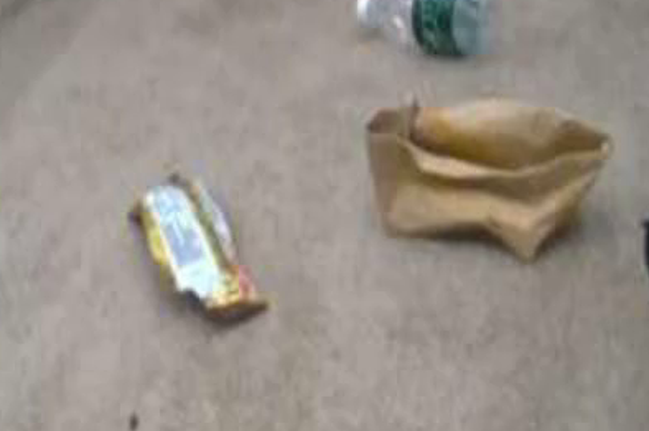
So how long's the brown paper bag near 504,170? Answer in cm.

16.8

